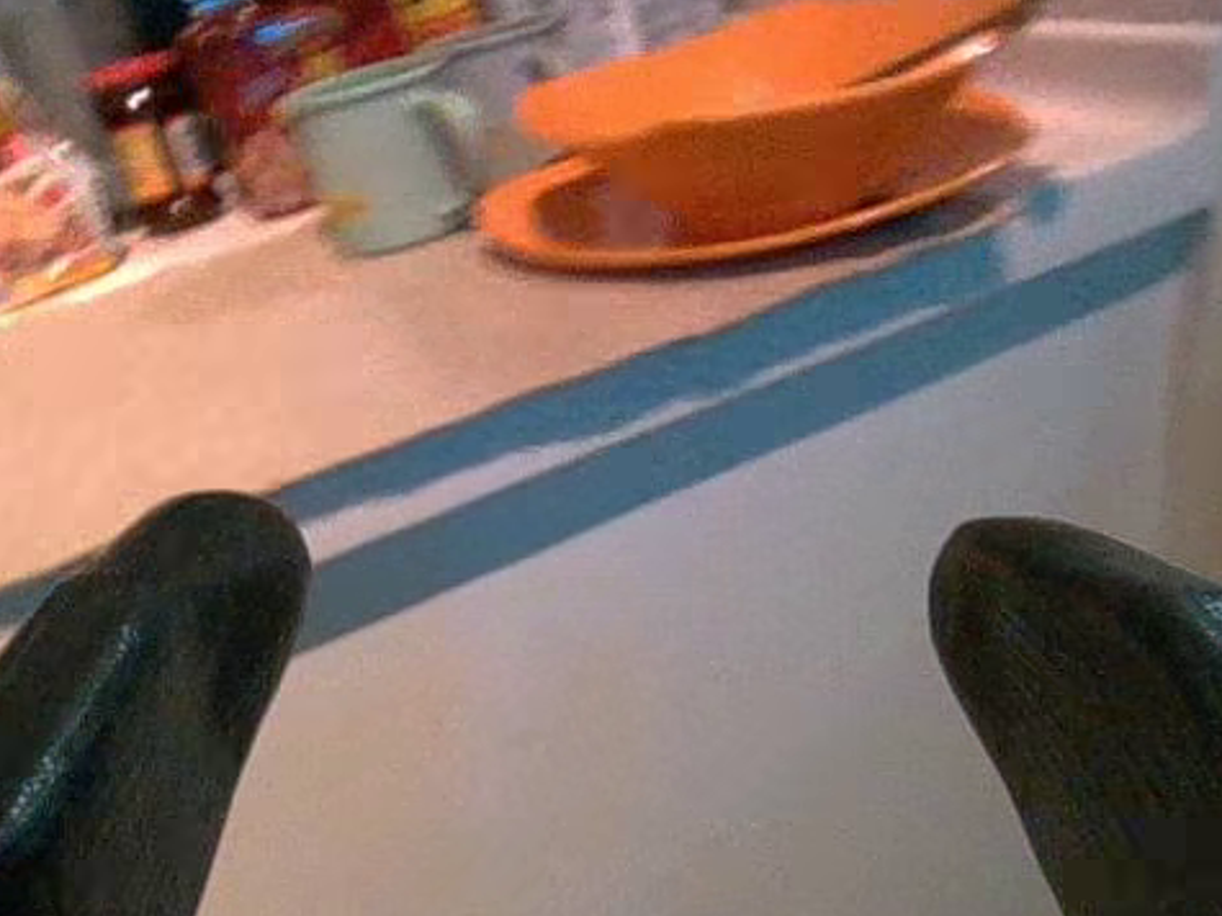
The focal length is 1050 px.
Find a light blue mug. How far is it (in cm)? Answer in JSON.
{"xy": [392, 145], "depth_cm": 48.2}
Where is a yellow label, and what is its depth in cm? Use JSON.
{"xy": [142, 150], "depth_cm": 64.7}
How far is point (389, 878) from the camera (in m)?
0.404
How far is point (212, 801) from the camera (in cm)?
8.1
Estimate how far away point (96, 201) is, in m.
0.612
